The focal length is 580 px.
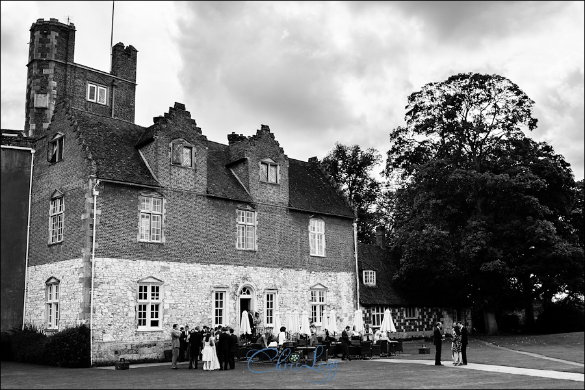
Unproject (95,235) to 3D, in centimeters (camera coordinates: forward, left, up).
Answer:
(2580, 871, -180)

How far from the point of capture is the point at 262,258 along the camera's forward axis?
3222cm

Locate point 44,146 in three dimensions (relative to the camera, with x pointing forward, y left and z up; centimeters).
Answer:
(3005, 1280, 250)

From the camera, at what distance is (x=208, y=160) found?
109ft

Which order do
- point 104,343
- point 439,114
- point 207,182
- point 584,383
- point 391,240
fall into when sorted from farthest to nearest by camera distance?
1. point 391,240
2. point 439,114
3. point 207,182
4. point 104,343
5. point 584,383

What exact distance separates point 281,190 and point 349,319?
30.6 feet

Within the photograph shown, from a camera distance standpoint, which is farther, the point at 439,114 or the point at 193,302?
the point at 439,114

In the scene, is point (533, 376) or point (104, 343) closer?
point (533, 376)

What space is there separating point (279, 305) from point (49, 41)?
79.0 feet

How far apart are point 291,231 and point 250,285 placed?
14.8 ft

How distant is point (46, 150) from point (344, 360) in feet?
59.8

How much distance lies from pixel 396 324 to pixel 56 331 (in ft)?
75.7

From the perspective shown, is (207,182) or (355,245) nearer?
(207,182)

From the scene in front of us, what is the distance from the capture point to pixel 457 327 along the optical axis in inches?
907

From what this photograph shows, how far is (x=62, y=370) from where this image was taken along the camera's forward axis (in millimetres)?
22812

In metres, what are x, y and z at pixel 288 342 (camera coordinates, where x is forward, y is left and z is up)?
(25.86, 0.16, -6.54)

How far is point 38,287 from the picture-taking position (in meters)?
28.6

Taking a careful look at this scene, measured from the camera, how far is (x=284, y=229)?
3375 centimetres

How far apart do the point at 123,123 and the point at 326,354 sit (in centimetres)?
1639

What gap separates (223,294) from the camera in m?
30.2

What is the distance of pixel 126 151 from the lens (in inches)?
1145

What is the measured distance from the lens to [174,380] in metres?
18.7

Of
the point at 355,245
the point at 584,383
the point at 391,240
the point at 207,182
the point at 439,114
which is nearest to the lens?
the point at 584,383
